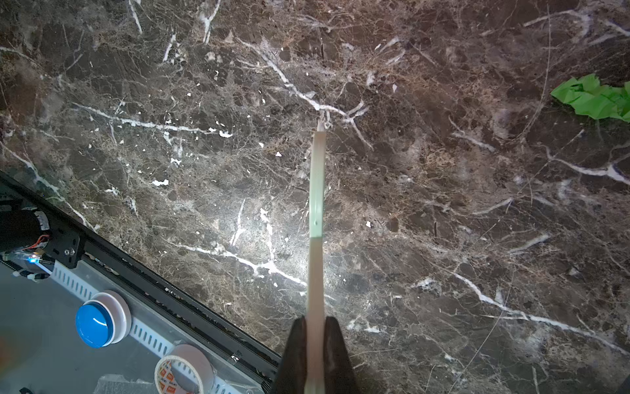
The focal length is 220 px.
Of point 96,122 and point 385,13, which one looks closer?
point 385,13

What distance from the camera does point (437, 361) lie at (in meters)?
0.284

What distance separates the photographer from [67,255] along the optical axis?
398 millimetres

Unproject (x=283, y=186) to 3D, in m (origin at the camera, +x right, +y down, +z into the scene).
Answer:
(-0.041, -0.023, 0.308)

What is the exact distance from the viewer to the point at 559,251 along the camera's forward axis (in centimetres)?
24.3

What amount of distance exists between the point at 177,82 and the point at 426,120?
349 mm

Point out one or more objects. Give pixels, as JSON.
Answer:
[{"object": "brush", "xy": [315, 191]}]

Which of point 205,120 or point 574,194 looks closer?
point 574,194

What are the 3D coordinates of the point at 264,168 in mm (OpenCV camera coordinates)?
(-67, -47, 311)

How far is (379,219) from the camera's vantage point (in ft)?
0.929

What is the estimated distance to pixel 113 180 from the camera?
1.225ft

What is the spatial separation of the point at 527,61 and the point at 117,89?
55.1 cm

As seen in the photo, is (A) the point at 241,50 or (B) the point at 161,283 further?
(B) the point at 161,283

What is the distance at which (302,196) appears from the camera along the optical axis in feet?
0.994

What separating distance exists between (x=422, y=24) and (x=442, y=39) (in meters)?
0.028

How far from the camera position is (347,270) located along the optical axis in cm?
29.8

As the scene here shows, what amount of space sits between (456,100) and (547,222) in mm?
160

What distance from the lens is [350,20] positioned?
0.878 feet
